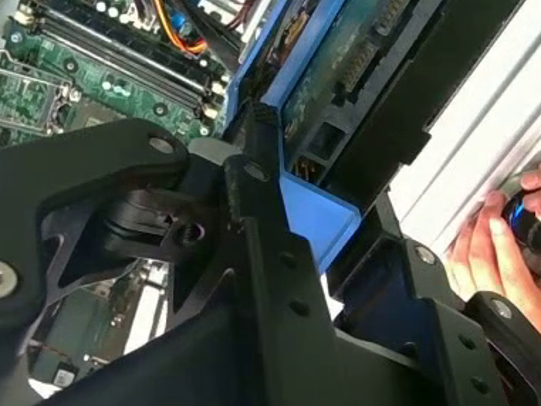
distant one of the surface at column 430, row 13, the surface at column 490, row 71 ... the surface at column 490, row 71
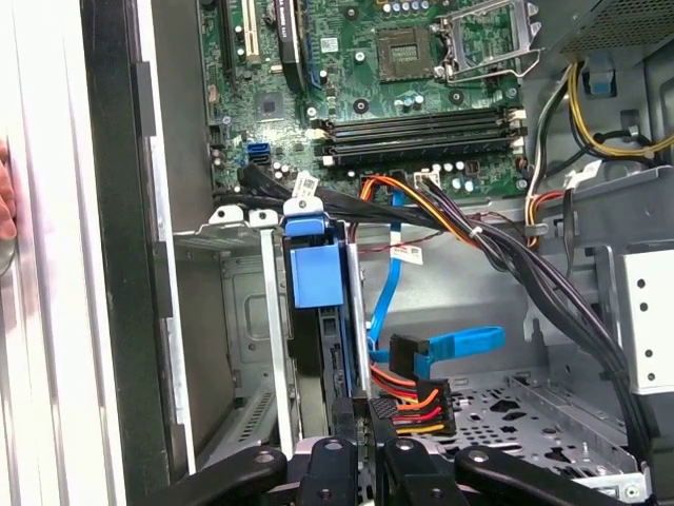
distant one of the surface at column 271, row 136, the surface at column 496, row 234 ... the surface at column 271, row 136
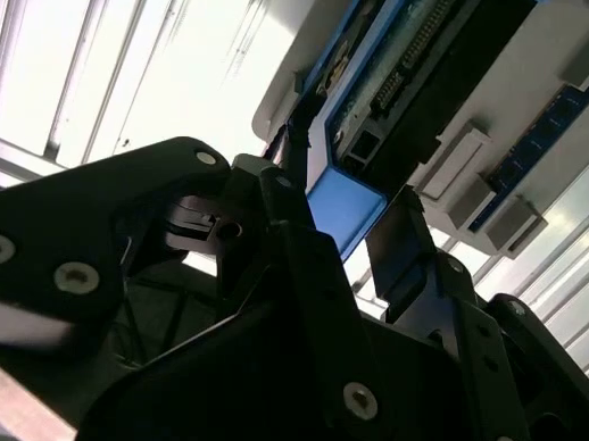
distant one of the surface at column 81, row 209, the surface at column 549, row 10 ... the surface at column 549, row 10
